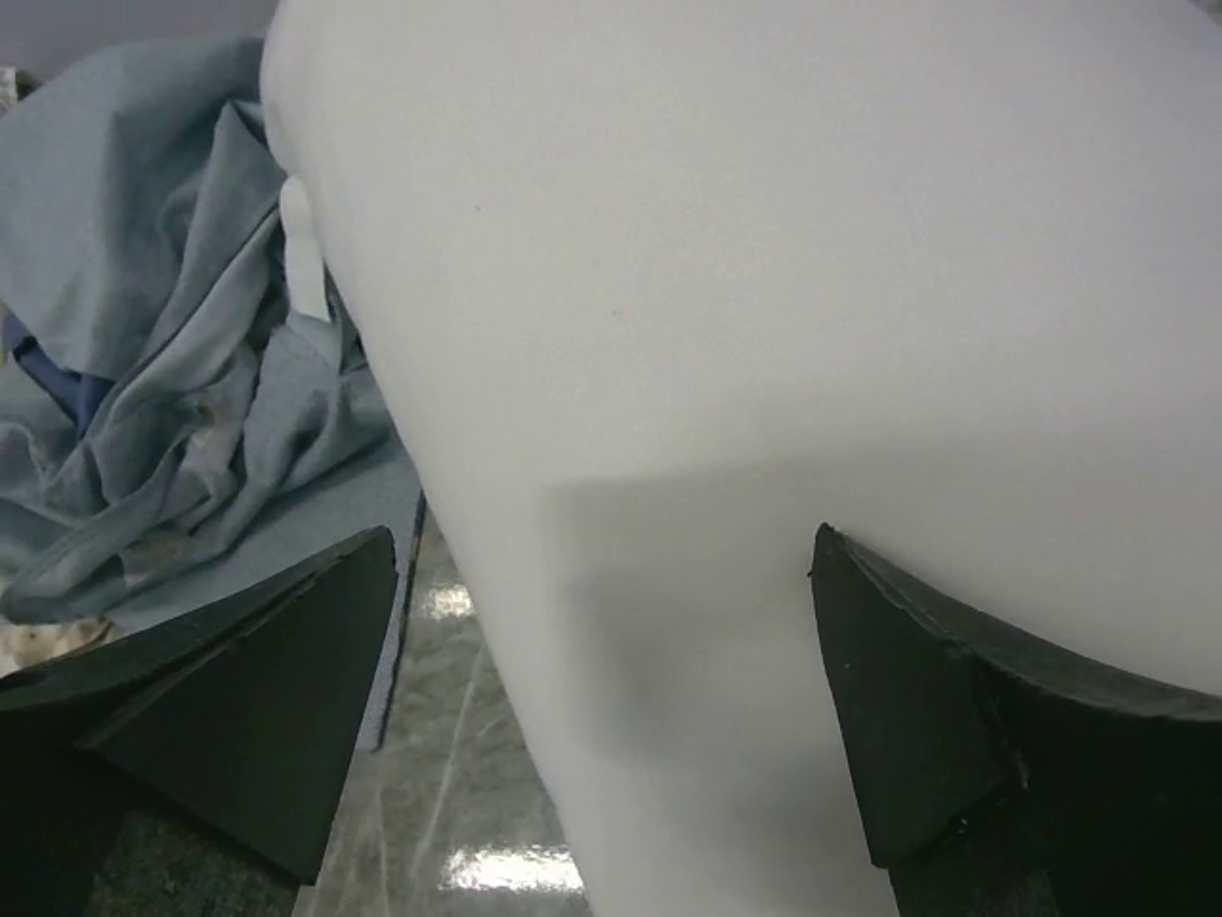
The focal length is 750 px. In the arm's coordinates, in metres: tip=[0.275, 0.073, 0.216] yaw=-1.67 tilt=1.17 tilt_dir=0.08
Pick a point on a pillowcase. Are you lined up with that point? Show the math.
Pillowcase: at (153, 325)
Spot straight below the gripper: (645, 561)
Gap right in the picture ≈ -0.340 m
Gap up in the picture ≈ 0.159 m
Picture right, in the arm's axes = (cos(yaw), sin(yaw)) = (cos(-1.67), sin(-1.67)) = (-0.099, -0.995)
Picture up, in the arm's axes = (-sin(yaw), cos(yaw)) = (0.995, -0.099)
Move = gap right * picture right + gap up * picture up = -0.340 * (-0.099, -0.995) + 0.159 * (0.995, -0.099) = (0.192, 0.323) m
Goal = tip + move = (0.275, 0.073) + (0.192, 0.323) = (0.467, 0.396) m
Length of the move = sqrt(0.192^2 + 0.323^2) = 0.376 m
Lined up (within 0.02 m)? 0.376 >= 0.02, so no
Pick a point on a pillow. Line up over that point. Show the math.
Pillow: at (764, 287)
Spot straight below the gripper: (645, 561)
Gap right in the picture ≈ 0.031 m
Gap up in the picture ≈ 0.060 m
Picture right, in the arm's axes = (cos(yaw), sin(yaw)) = (cos(-1.67), sin(-1.67)) = (-0.099, -0.995)
Picture up, in the arm's axes = (-sin(yaw), cos(yaw)) = (0.995, -0.099)
Move = gap right * picture right + gap up * picture up = 0.031 * (-0.099, -0.995) + 0.060 * (0.995, -0.099) = (0.057, -0.037) m
Goal = tip + move = (0.275, 0.073) + (0.057, -0.037) = (0.332, 0.036) m
Length of the move = sqrt(0.057^2 + (-0.037)^2) = 0.068 m
Lined up to begin with (within 0.02 m)? 0.068 >= 0.02, so no
